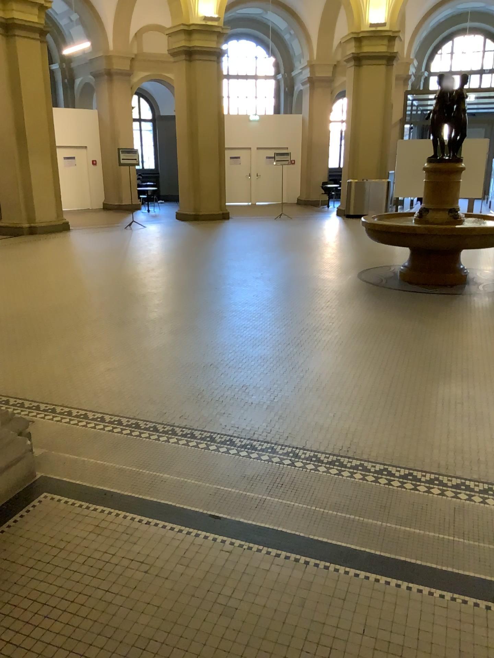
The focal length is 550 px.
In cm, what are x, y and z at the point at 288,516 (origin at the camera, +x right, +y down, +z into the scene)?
(19, 87, 244)

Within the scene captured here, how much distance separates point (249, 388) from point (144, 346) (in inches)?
48.1

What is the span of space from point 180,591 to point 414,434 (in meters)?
1.72

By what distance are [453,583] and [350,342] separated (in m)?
2.82

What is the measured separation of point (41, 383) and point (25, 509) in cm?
155

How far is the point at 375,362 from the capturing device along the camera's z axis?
430cm

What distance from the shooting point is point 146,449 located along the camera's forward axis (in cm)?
305

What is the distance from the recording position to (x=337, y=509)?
8.19 ft

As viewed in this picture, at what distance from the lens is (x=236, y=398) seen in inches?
145

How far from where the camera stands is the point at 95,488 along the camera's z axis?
105 inches

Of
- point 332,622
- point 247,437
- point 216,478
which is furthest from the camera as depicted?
point 247,437

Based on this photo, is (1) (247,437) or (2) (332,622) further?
(1) (247,437)

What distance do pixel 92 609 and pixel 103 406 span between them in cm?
173

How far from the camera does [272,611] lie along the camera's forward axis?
1.94m

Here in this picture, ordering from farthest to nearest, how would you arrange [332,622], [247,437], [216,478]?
[247,437], [216,478], [332,622]

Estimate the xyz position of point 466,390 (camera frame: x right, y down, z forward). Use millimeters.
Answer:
(1511, 474, 3760)

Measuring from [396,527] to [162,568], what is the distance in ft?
3.32

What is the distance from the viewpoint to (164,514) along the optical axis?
2465 mm

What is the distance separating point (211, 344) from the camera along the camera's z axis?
4684 mm

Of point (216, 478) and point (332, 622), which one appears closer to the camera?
point (332, 622)

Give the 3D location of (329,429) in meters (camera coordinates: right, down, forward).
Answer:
(0.50, 0.64, 3.27)

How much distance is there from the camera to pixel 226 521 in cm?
241
